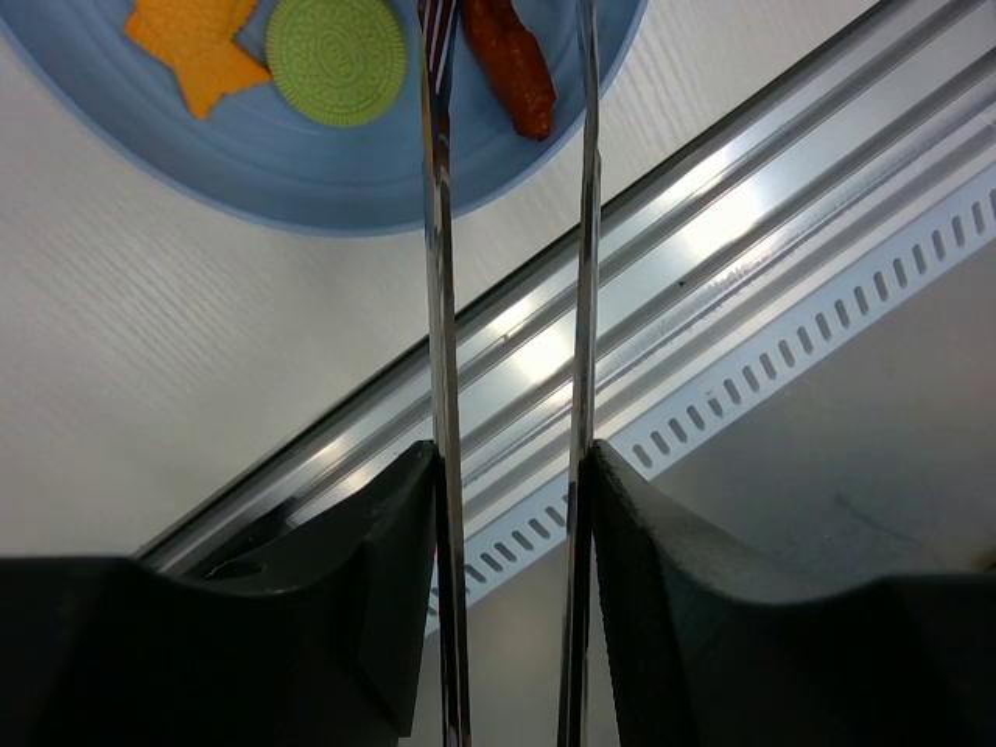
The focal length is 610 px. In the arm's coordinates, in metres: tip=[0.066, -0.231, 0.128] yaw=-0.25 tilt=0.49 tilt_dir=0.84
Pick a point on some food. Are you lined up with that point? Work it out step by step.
Food: pixel (506, 50)
Going straight down, the gripper lands at: (445, 302)
Offset right in the image: about 0.023 m
Offset up in the image: about 0.093 m
Image right, in the arm's axes = (cos(yaw), sin(yaw)) = (cos(-0.25), sin(-0.25)) = (0.969, -0.247)
Image up, in the arm's axes = (-sin(yaw), cos(yaw)) = (0.247, 0.969)
Move = offset right * image right + offset up * image up = 0.023 * (0.969, -0.247) + 0.093 * (0.247, 0.969) = (0.045, 0.084) m
New position = tip + move = (0.066, -0.231) + (0.045, 0.084) = (0.111, -0.147) m
Distance to move = sqrt(0.045^2 + 0.084^2) = 0.095 m
Lined up (within 0.02 m)? 0.095 >= 0.02, so no
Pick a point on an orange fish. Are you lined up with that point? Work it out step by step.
Orange fish: pixel (189, 35)
Going straight down, the gripper lands at: (445, 302)
Offset right in the image: about -0.074 m
Offset up in the image: about 0.098 m
Image right, in the arm's axes = (cos(yaw), sin(yaw)) = (cos(-0.25), sin(-0.25)) = (0.969, -0.247)
Image up, in the arm's axes = (-sin(yaw), cos(yaw)) = (0.247, 0.969)
Move = offset right * image right + offset up * image up = -0.074 * (0.969, -0.247) + 0.098 * (0.247, 0.969) = (-0.047, 0.113) m
New position = tip + move = (0.066, -0.231) + (-0.047, 0.113) = (0.019, -0.118) m
Distance to move = sqrt((-0.047)^2 + 0.113^2) = 0.122 m
Lined up (within 0.02 m)? 0.122 >= 0.02, so no
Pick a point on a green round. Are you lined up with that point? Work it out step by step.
Green round: pixel (336, 61)
Going straight down, the gripper lands at: (445, 302)
Offset right in the image: about -0.032 m
Offset up in the image: about 0.090 m
Image right, in the arm's axes = (cos(yaw), sin(yaw)) = (cos(-0.25), sin(-0.25)) = (0.969, -0.247)
Image up, in the arm's axes = (-sin(yaw), cos(yaw)) = (0.247, 0.969)
Move = offset right * image right + offset up * image up = -0.032 * (0.969, -0.247) + 0.090 * (0.247, 0.969) = (-0.009, 0.095) m
New position = tip + move = (0.066, -0.231) + (-0.009, 0.095) = (0.057, -0.136) m
Distance to move = sqrt((-0.009)^2 + 0.095^2) = 0.095 m
Lined up (within 0.02 m)? 0.095 >= 0.02, so no
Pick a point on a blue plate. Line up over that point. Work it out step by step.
Blue plate: pixel (257, 162)
Going straight down, the gripper lands at: (445, 302)
Offset right in the image: about -0.063 m
Offset up in the image: about 0.059 m
Image right, in the arm's axes = (cos(yaw), sin(yaw)) = (cos(-0.25), sin(-0.25)) = (0.969, -0.247)
Image up, in the arm's axes = (-sin(yaw), cos(yaw)) = (0.247, 0.969)
Move = offset right * image right + offset up * image up = -0.063 * (0.969, -0.247) + 0.059 * (0.247, 0.969) = (-0.046, 0.073) m
New position = tip + move = (0.066, -0.231) + (-0.046, 0.073) = (0.020, -0.158) m
Distance to move = sqrt((-0.046)^2 + 0.073^2) = 0.086 m
Lined up already (within 0.02 m)? 0.086 >= 0.02, so no
